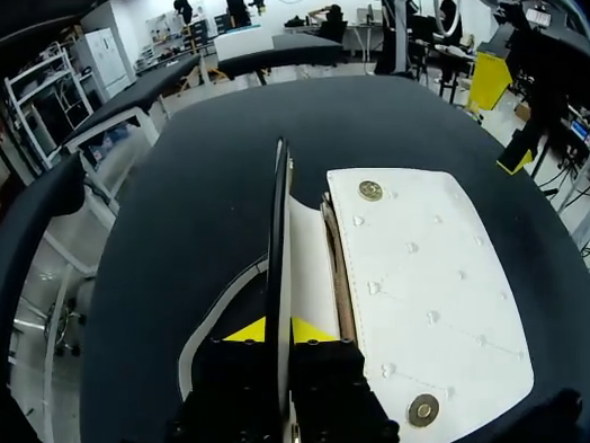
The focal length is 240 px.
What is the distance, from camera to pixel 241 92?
567 millimetres

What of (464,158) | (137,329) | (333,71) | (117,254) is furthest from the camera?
(333,71)

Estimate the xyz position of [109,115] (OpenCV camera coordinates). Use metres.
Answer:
(-1.004, -0.609, 0.923)

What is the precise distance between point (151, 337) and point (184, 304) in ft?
0.159

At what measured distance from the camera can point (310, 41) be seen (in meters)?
1.269

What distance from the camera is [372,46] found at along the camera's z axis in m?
3.799

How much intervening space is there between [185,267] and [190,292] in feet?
0.102

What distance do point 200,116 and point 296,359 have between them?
1.825ft

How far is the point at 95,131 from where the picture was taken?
940 millimetres

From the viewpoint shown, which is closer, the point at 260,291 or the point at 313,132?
the point at 260,291

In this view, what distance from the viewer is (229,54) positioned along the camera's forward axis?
1080 millimetres

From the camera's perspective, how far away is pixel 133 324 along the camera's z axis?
0.605 ft

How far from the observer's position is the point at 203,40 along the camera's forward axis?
341.5 cm

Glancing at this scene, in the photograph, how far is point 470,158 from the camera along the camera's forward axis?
0.299 m

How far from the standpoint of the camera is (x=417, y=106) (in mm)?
426

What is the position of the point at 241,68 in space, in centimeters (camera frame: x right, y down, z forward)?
(-28.2, -86.2, 111.2)

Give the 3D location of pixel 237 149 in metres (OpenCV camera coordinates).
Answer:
(-0.091, -0.116, 0.361)

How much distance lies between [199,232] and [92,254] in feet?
5.710

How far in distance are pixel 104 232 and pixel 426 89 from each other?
2.077 metres

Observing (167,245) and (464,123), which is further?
(464,123)

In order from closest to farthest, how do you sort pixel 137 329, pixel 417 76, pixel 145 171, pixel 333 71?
pixel 137 329
pixel 145 171
pixel 417 76
pixel 333 71

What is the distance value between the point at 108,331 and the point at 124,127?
3.930m

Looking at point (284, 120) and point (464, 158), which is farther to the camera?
point (284, 120)
